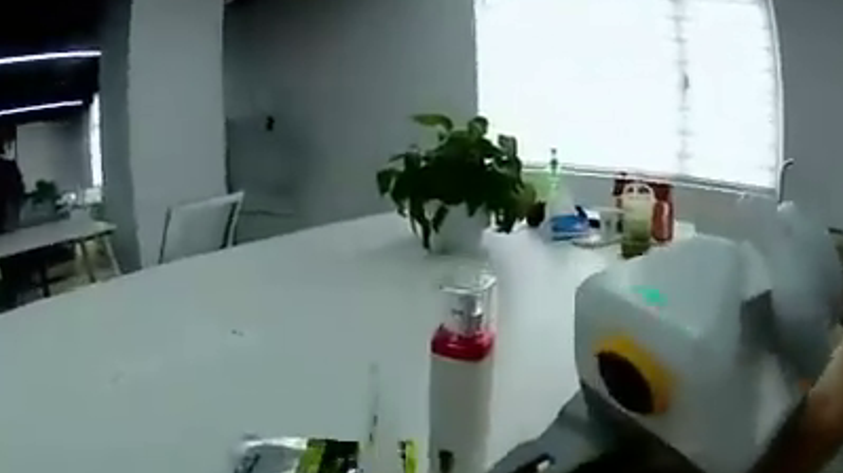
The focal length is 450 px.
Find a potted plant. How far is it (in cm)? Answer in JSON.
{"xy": [459, 184], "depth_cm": 98.0}
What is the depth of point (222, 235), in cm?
150.2
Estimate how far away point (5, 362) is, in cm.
52.0
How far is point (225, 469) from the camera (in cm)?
34.4
